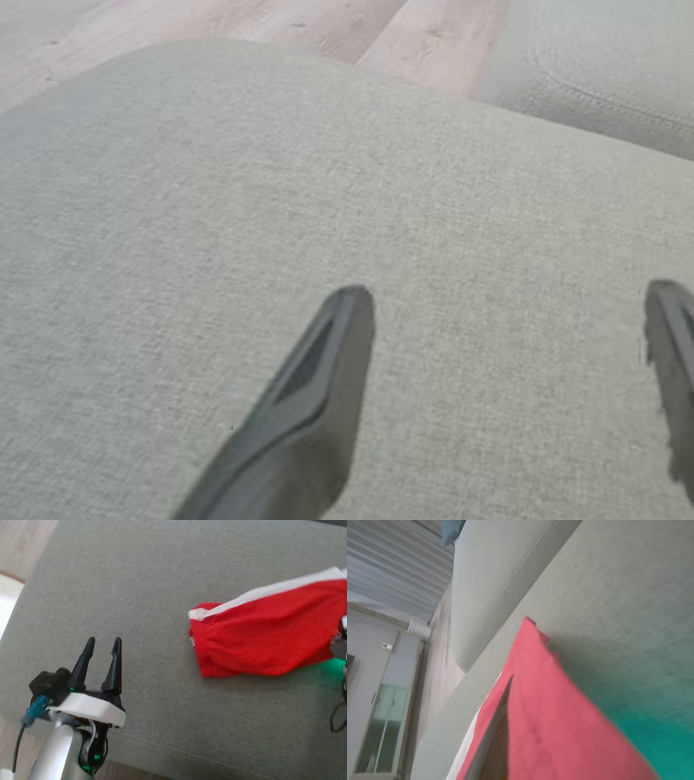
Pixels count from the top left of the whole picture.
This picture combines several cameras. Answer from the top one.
What depth would a depth sensor at the camera report for the spot at column 584, row 490? I need it in centimeters. Answer in JSON.

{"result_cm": 20.9}

For the log: distance between the spot at column 56, row 253 and the spot at column 9, row 160? I need it in centimeters. Answer in JSON.

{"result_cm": 8.1}

Which lies at the greater depth: the spot at column 283, row 414 or the spot at column 24, row 187? Answer in JSON.

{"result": "spot at column 24, row 187"}

